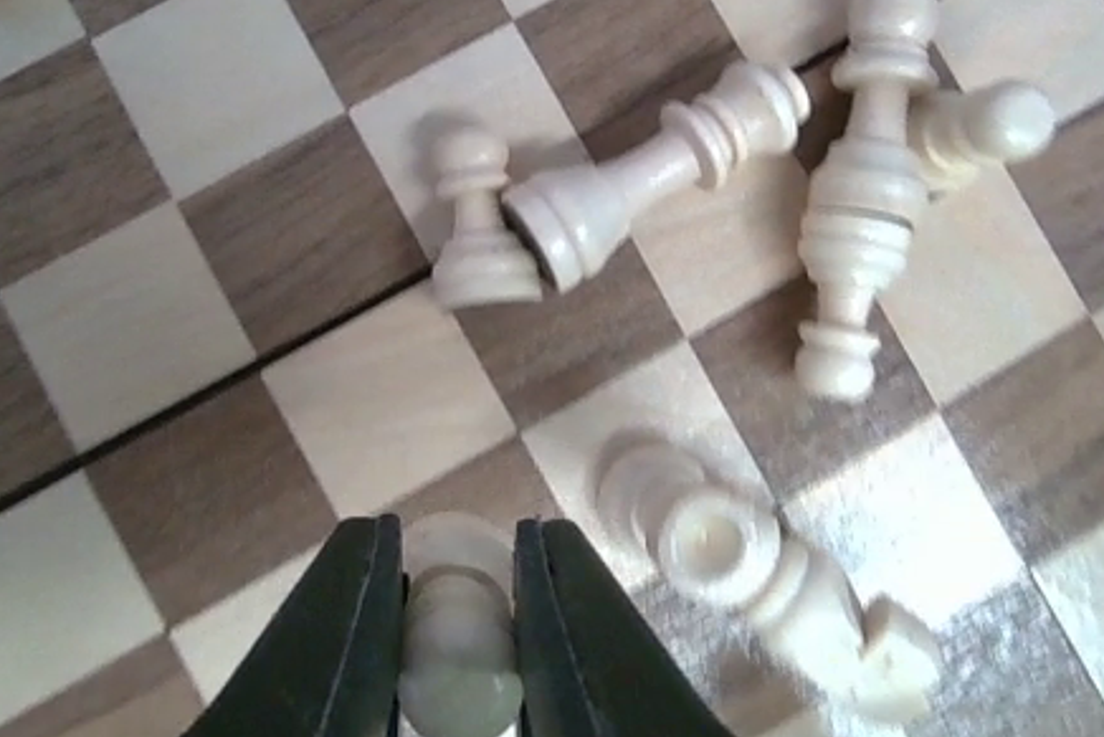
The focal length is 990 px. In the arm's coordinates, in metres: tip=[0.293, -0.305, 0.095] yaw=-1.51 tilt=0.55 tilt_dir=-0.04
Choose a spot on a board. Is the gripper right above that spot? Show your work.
Board: pixel (84, 206)
Spot straight below the gripper: (461, 579)
Offset right in the picture ≈ -0.055 m
Offset up in the picture ≈ 0.043 m
Picture right, in the arm's axes = (cos(yaw), sin(yaw)) = (cos(-1.51), sin(-1.51)) = (0.061, -0.998)
Picture up, in the arm's axes = (-sin(yaw), cos(yaw)) = (0.998, 0.061)
Move = offset right * picture right + offset up * picture up = -0.055 * (0.061, -0.998) + 0.043 * (0.998, 0.061) = (0.040, 0.058) m
Goal = tip + move = (0.293, -0.305) + (0.040, 0.058) = (0.333, -0.247) m
Length of the move = sqrt(0.040^2 + 0.058^2) = 0.070 m
Lined up (within 0.02 m)? 0.070 >= 0.02, so no
